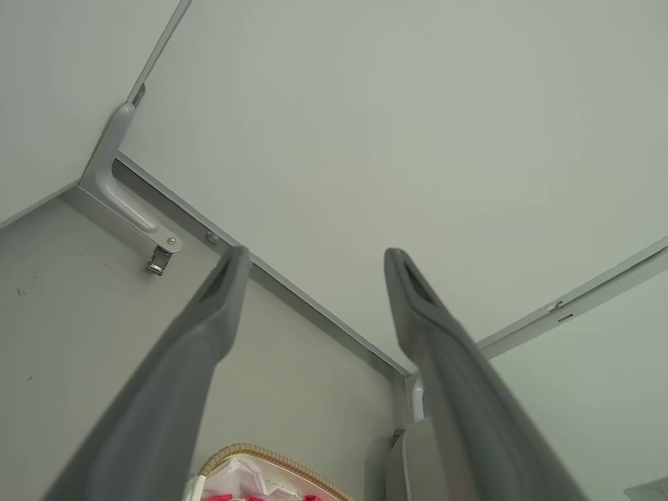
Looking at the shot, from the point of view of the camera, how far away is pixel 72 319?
454 mm

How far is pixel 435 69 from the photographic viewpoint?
0.52 metres

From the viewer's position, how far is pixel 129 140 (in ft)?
1.92

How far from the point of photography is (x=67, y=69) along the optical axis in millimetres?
299

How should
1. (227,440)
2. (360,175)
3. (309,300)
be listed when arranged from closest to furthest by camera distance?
(227,440) → (360,175) → (309,300)

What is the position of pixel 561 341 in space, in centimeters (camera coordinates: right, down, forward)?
(52.3, 20.9, 82.6)

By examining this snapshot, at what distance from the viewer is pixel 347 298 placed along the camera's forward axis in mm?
786

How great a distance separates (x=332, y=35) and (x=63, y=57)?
0.35 metres

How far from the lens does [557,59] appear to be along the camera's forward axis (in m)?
0.50

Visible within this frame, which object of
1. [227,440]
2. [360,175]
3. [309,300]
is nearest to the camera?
[227,440]

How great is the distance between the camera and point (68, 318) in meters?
0.45

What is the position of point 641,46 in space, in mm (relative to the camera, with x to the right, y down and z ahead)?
(428, -282, 475)

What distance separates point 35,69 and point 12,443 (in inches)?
15.46

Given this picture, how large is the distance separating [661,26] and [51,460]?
0.94 m

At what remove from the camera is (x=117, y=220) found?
0.57 meters

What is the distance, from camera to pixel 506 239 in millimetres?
687

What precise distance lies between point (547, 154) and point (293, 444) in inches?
26.02

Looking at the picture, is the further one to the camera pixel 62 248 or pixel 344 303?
pixel 344 303

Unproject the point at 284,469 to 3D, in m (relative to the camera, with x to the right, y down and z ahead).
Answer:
(-0.062, 0.277, 0.432)

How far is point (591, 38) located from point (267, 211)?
564mm

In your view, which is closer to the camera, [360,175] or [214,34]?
[214,34]

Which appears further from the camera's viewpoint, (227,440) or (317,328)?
(317,328)

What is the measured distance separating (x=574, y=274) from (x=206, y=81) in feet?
2.60
